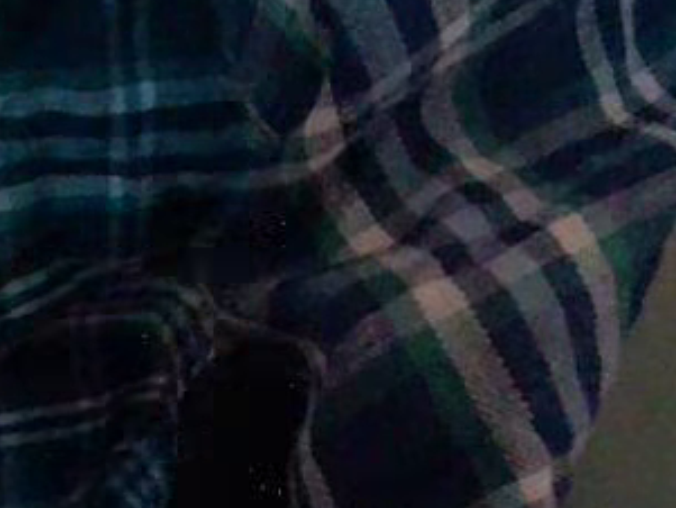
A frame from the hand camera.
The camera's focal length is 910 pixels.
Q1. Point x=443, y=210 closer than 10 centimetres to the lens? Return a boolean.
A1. true

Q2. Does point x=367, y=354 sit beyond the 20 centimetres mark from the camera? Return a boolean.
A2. false

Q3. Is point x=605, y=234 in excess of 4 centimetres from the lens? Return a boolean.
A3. true

